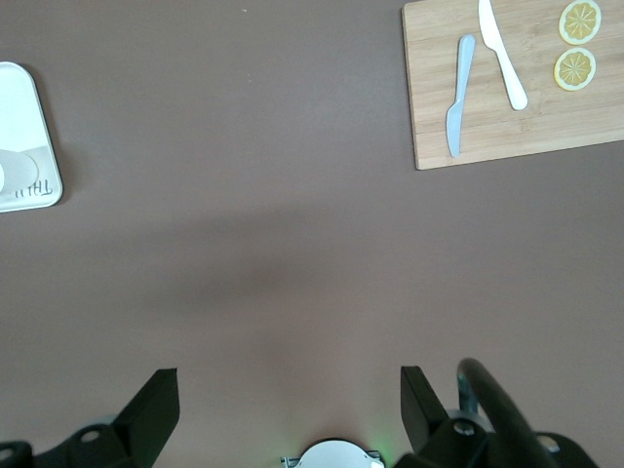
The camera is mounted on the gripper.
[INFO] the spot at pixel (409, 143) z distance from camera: 59.3 centimeters.
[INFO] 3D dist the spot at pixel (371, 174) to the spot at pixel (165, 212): 34.3 centimeters.
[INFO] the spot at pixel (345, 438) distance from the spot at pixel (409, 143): 55.0 centimeters.
